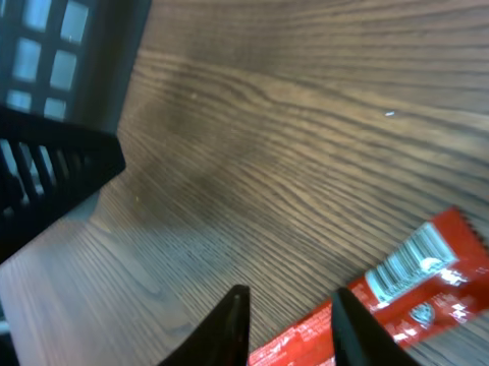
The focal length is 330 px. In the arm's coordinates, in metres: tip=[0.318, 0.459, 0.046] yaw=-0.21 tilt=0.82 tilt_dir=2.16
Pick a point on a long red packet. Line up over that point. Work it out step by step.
Long red packet: pixel (437, 283)
Spot straight below the gripper: (362, 280)
Gap right in the picture ~ 0.028 m
Gap up in the picture ~ 0.002 m
Picture right, in the arm's axes = (cos(yaw), sin(yaw)) = (cos(-0.21), sin(-0.21)) = (0.978, -0.208)
Picture up, in the arm's axes = (-sin(yaw), cos(yaw)) = (0.208, 0.978)
Move = gap right * picture right + gap up * picture up = 0.028 * (0.978, -0.208) + 0.002 * (0.208, 0.978) = (0.028, -0.004) m
Target = tip + move = (0.318, 0.459) + (0.028, -0.004) = (0.346, 0.455) m
Length of the move = sqrt(0.028**2 + (-0.004)**2) = 0.028 m
Lined up already (within 0.02 m)? 0.028 >= 0.02, so no
